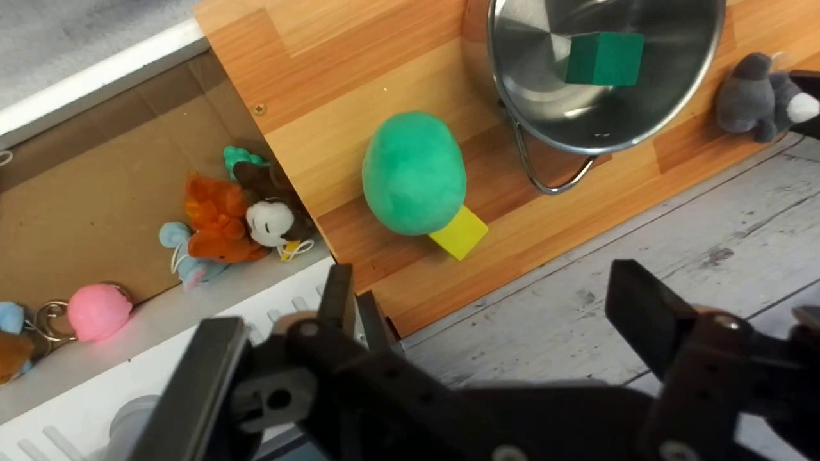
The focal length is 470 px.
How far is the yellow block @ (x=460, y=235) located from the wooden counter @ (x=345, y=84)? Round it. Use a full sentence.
The distance separating the yellow block @ (x=460, y=235) and the wooden counter @ (x=345, y=84) is roughly 11cm.
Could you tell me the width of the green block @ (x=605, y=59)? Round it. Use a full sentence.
The real width of the green block @ (x=605, y=59) is roughly 3cm.
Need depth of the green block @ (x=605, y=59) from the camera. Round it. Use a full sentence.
The green block @ (x=605, y=59) lies at roughly 26cm from the camera.
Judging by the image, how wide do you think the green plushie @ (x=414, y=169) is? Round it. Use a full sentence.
The real width of the green plushie @ (x=414, y=169) is roughly 6cm.
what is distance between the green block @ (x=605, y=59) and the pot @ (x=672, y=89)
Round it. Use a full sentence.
The direct distance between the green block @ (x=605, y=59) and the pot @ (x=672, y=89) works out to 4cm.
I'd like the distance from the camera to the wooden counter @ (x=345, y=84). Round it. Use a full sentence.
The wooden counter @ (x=345, y=84) appears at a camera distance of 28cm.
